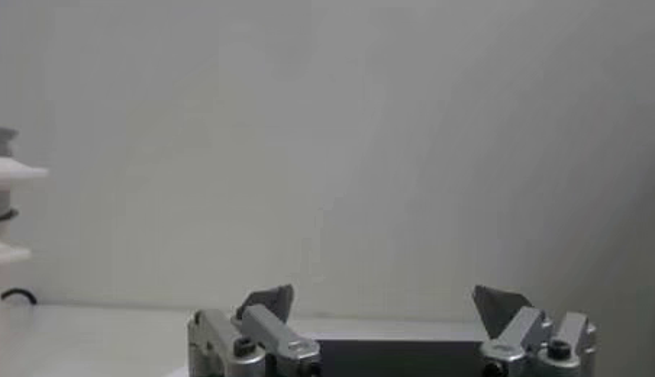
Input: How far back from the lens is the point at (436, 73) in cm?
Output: 60.9 cm.
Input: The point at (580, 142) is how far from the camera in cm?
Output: 60.1 cm.
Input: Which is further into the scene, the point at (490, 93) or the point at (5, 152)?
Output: The point at (490, 93).
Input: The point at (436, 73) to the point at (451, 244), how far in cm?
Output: 22.3 cm.
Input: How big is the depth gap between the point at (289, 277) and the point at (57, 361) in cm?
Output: 16.8 cm.
